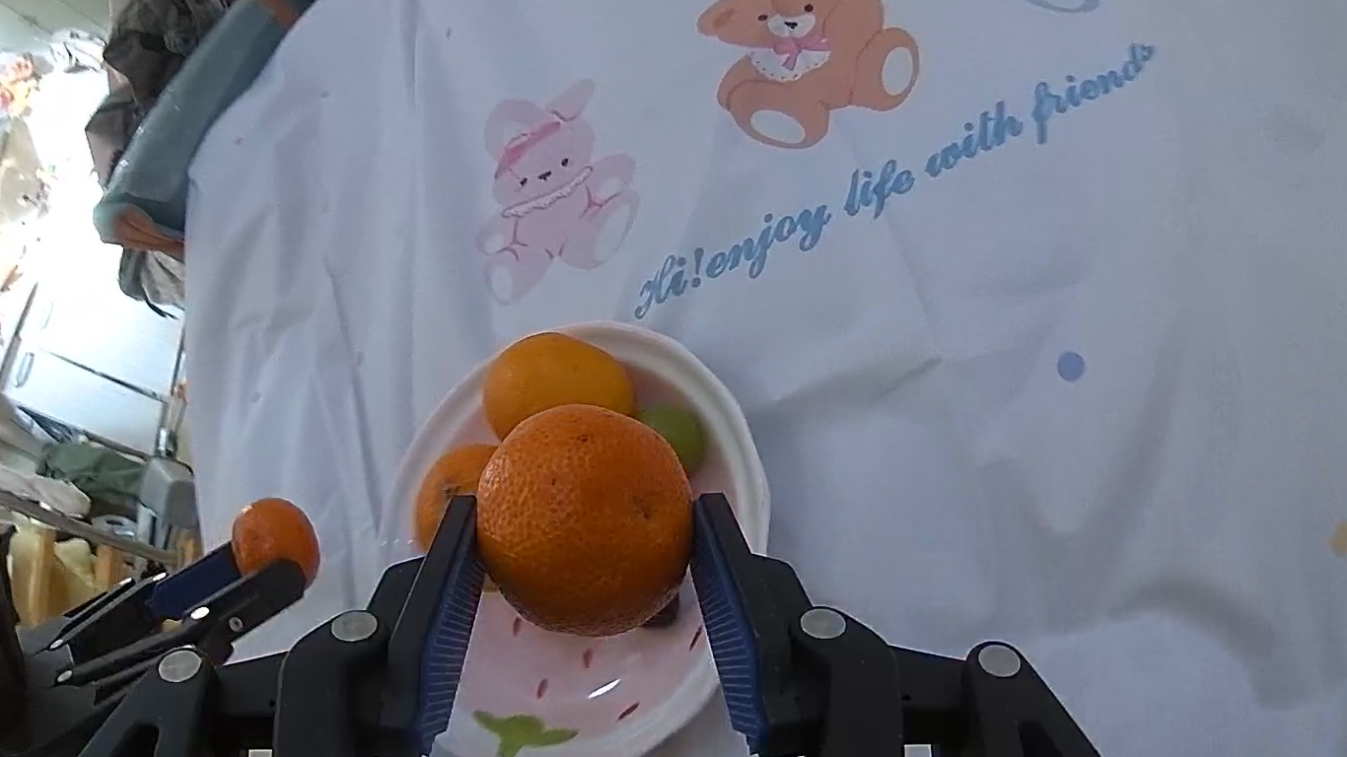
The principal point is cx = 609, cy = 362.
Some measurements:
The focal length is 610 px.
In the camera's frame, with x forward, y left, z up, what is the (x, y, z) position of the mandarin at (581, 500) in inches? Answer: 4.0, 0.0, -1.0
